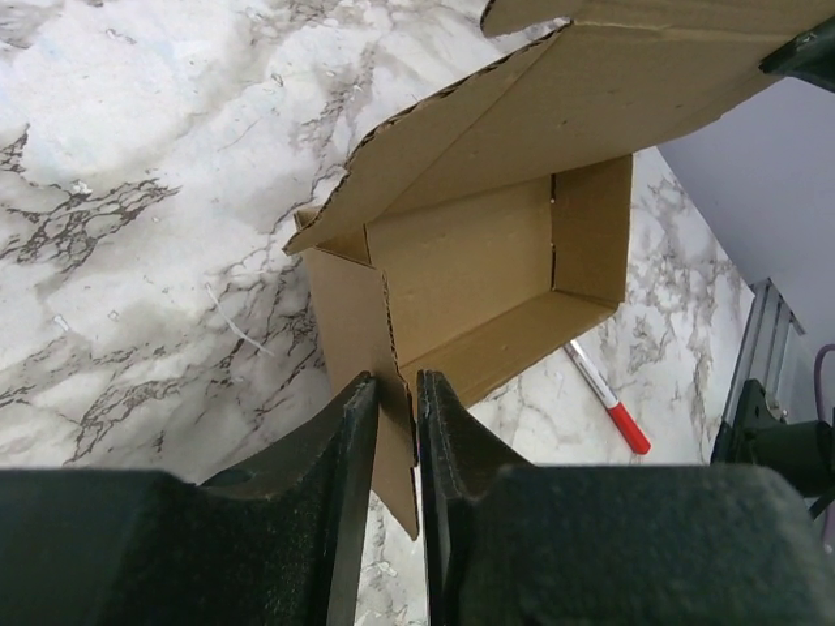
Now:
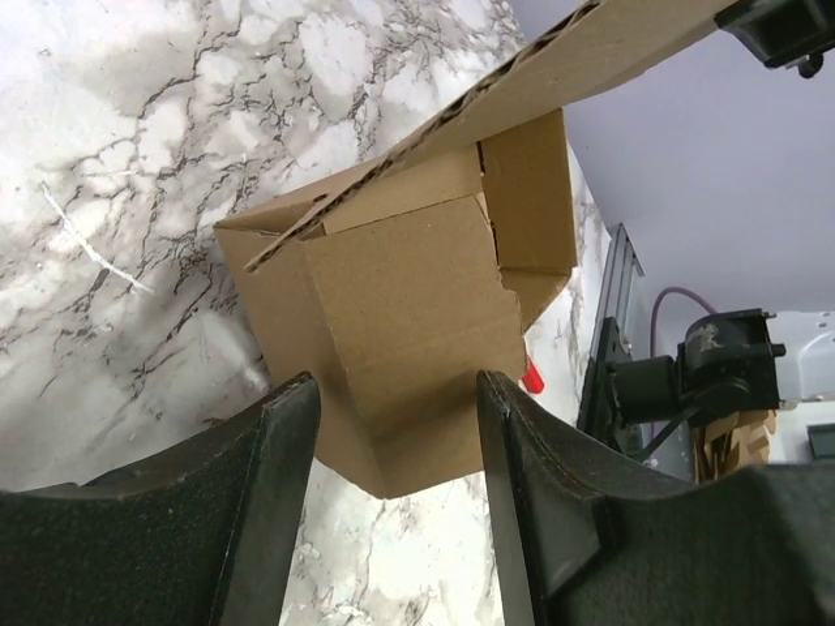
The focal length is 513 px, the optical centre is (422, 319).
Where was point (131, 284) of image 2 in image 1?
[258, 349]
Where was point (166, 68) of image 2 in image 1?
[291, 196]
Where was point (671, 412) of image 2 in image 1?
[824, 485]
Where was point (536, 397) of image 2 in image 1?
[641, 458]
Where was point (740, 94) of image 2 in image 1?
out of view
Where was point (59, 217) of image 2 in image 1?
[215, 304]
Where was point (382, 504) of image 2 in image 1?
hidden
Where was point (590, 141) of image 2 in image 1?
[718, 198]
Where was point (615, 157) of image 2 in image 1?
[749, 210]
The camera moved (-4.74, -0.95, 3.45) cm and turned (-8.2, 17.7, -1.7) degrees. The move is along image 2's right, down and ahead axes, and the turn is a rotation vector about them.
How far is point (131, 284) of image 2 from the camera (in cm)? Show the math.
Match in image 1: (258, 349)
Lens distortion: small
With the camera's turn undone = (258, 349) rotated by (8.2, -17.7, 1.7) degrees = (56, 265)
Parallax in x = 56 − 131 = -75 px
Pixels from centre = 56 − 422 = -366 px
Depth = (focal length × move right − pixels from centre × move ahead) / parallax = (513 × (-4.74) − (-366) × 3.45) / (-75) = (-2431.62 − (-1262.7)) / (-75) = -1168.92 / (-75) = 15.6 cm
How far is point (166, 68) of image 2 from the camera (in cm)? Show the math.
Match in image 1: (291, 196)
Lens distortion: small
With the camera's turn undone = (291, 196) rotated by (8.2, -17.7, 1.7) degrees = (94, 82)
Parallax in x = 94 − 166 = -72 px
Pixels from centre = 94 − 422 = -328 px
Depth = (focal length × move right − pixels from centre × move ahead) / parallax = (513 × (-4.74) − (-328) × 3.45) / (-72) = (-2431.62 − (-1131.6)) / (-72) = -1300.02 / (-72) = 18.1 cm
